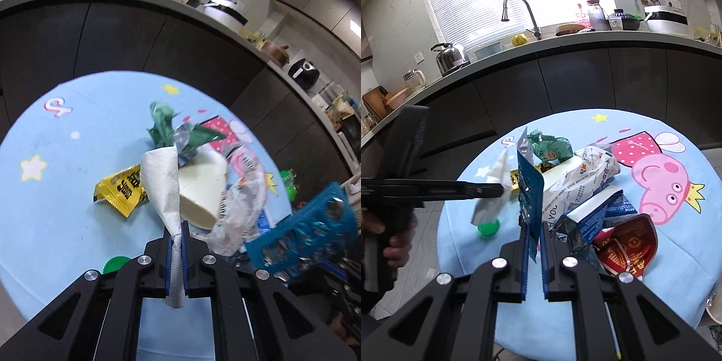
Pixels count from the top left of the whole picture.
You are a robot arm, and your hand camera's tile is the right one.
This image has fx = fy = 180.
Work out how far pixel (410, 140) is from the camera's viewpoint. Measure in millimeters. 139
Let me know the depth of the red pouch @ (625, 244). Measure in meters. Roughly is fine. 0.18
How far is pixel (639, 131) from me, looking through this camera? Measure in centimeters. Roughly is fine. 36
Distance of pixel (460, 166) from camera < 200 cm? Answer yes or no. yes
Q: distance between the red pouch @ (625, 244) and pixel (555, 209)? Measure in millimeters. 93
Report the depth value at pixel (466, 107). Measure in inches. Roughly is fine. 35
